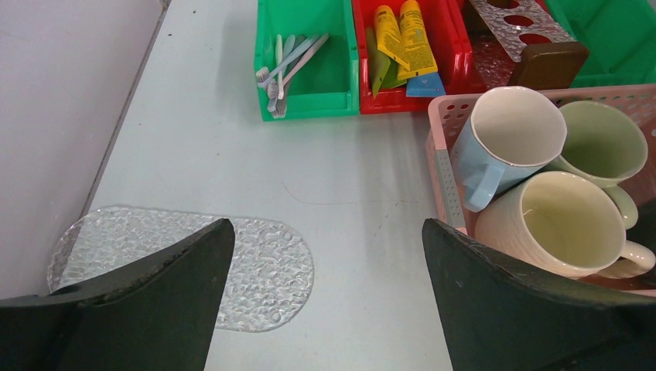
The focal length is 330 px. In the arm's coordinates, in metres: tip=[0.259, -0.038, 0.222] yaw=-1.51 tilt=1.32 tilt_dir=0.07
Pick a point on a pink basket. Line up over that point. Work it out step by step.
Pink basket: at (632, 98)
Going straight down, the gripper lands at: (338, 296)
Error right in the picture ≈ 0.322 m
Error up in the picture ≈ 0.190 m
Picture right, in the arm's axes = (cos(yaw), sin(yaw)) = (cos(-1.51), sin(-1.51)) = (0.061, -0.998)
Picture up, in the arm's axes = (-sin(yaw), cos(yaw)) = (0.998, 0.061)
Move = error right * picture right + error up * picture up = 0.322 * (0.061, -0.998) + 0.190 * (0.998, 0.061) = (0.209, -0.310) m
Target = tip + move = (0.259, -0.038) + (0.209, -0.310) = (0.468, -0.348) m
Distance to move = sqrt(0.209^2 + (-0.310)^2) = 0.374 m
Lined up before moving (within 0.02 m)? 0.374 >= 0.02, so no
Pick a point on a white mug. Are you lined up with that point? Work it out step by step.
White mug: at (552, 223)
Going straight down, the gripper lands at: (338, 296)
Error right in the picture ≈ 0.219 m
Error up in the picture ≈ 0.063 m
Picture right, in the arm's axes = (cos(yaw), sin(yaw)) = (cos(-1.51), sin(-1.51)) = (0.061, -0.998)
Picture up, in the arm's axes = (-sin(yaw), cos(yaw)) = (0.998, 0.061)
Move = error right * picture right + error up * picture up = 0.219 * (0.061, -0.998) + 0.063 * (0.998, 0.061) = (0.076, -0.215) m
Target = tip + move = (0.259, -0.038) + (0.076, -0.215) = (0.335, -0.253) m
Distance to move = sqrt(0.076^2 + (-0.215)^2) = 0.228 m
Lined up (within 0.02 m)? 0.228 >= 0.02, so no
